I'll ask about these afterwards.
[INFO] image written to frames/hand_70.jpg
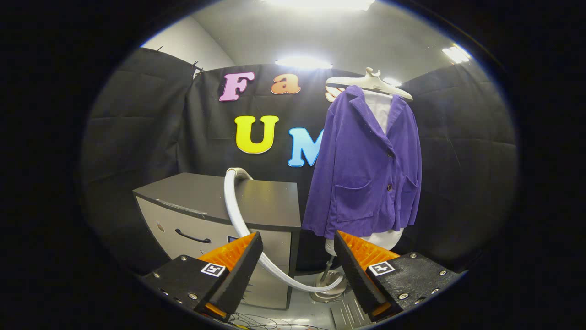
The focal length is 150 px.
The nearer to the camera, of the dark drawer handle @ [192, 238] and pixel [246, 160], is the dark drawer handle @ [192, 238].
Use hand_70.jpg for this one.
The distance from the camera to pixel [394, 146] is 42.1 cm.
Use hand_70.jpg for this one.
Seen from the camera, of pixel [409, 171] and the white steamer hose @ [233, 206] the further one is pixel [409, 171].
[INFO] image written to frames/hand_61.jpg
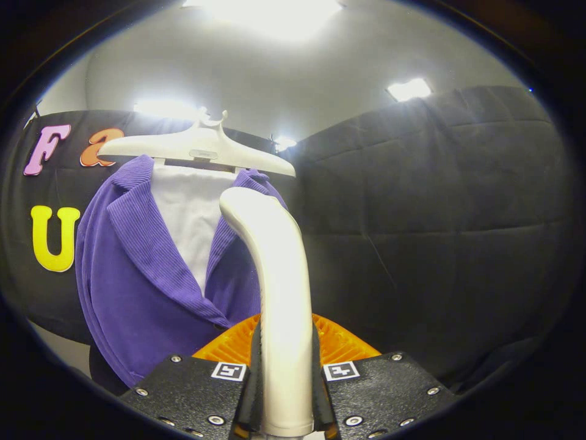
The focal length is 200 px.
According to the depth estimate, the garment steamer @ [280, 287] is 11.2 cm from the camera.
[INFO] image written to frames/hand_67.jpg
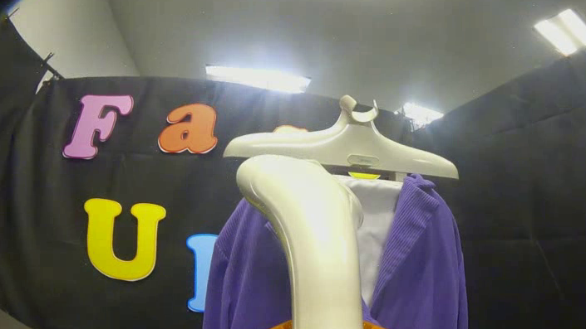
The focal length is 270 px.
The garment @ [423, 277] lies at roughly 29.4 cm from the camera.
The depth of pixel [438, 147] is 103.9 cm.
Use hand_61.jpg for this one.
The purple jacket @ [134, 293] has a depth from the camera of 17.1 cm.
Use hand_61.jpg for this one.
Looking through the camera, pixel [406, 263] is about 54.4 cm away.
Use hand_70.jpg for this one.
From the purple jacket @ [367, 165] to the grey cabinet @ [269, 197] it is 31.8 cm.
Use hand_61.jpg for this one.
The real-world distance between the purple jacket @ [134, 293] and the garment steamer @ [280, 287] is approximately 20.4 cm.
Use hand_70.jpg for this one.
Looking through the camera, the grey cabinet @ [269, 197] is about 41.6 cm away.
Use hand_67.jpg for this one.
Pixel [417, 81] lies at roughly 276.4 cm from the camera.
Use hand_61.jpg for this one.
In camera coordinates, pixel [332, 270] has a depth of 74.7 cm.
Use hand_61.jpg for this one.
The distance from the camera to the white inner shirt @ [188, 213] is 25.3 cm.
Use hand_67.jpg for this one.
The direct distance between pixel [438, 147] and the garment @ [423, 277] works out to 90.6 cm.
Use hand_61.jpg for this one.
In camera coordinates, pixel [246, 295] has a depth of 25.0 cm.
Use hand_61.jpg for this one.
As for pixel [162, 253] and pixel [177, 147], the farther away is pixel [177, 147].
